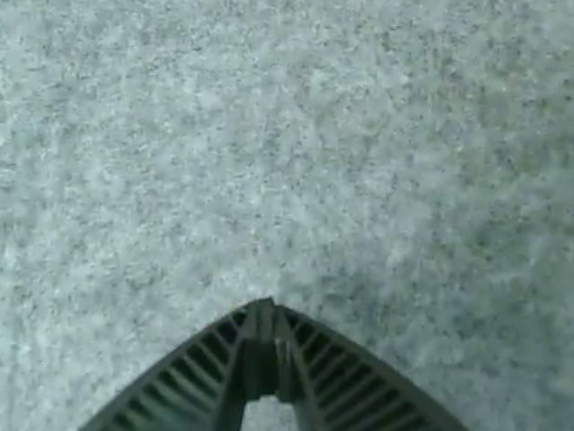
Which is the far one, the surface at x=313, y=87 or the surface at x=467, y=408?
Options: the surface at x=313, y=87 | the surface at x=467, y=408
the surface at x=313, y=87
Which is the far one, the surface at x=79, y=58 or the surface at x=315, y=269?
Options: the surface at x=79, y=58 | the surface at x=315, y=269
the surface at x=79, y=58
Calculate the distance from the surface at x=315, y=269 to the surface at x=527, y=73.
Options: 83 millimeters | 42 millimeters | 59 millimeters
83 millimeters
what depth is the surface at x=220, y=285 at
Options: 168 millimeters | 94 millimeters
168 millimeters
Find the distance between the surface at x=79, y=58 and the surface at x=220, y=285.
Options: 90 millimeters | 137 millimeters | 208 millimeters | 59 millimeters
90 millimeters
